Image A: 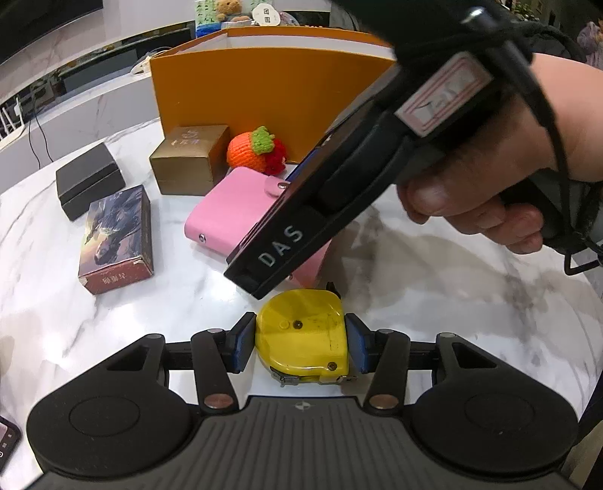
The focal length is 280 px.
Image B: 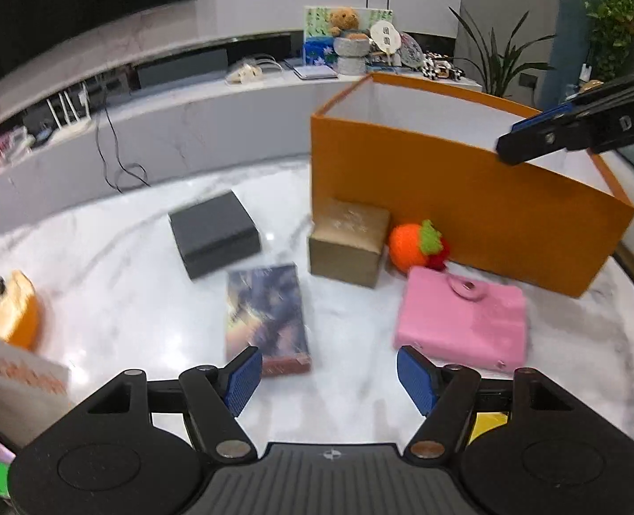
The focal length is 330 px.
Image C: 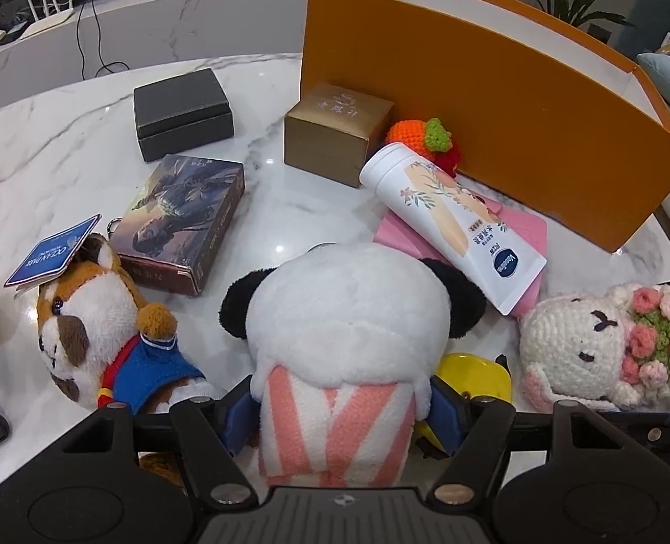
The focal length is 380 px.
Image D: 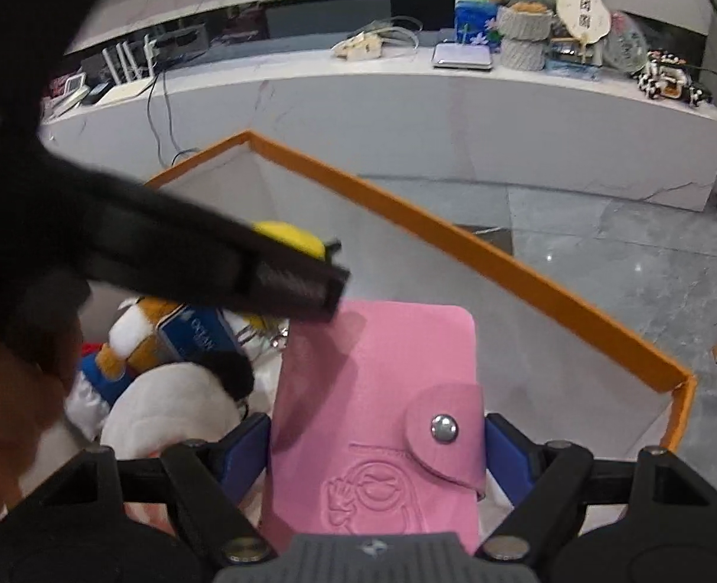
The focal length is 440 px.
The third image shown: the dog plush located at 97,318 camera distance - 12 cm.
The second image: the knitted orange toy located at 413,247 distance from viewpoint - 26 cm.
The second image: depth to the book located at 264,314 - 23 cm.
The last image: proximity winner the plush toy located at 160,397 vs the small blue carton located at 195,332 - The plush toy.
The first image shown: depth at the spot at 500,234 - 10 cm.
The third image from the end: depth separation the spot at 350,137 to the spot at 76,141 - 70 cm.
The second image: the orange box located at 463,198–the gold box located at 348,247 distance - 10 cm.
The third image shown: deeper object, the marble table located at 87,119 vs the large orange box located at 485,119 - The marble table.
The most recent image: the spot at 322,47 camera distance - 121 cm.
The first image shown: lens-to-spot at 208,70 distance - 20 cm.
